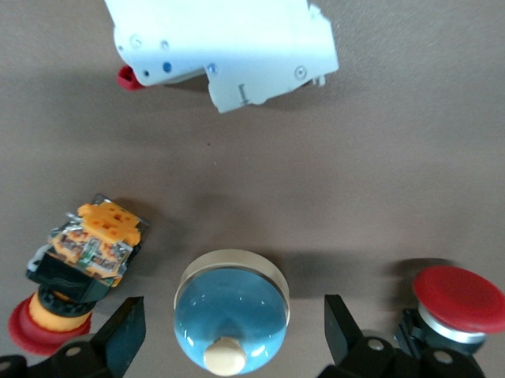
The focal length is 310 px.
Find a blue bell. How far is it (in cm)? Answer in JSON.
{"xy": [230, 315], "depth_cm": 14.0}
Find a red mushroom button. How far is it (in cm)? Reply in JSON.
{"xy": [457, 303], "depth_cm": 13.3}
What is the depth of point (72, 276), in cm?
14.0
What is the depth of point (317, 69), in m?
0.099
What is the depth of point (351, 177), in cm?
14.8
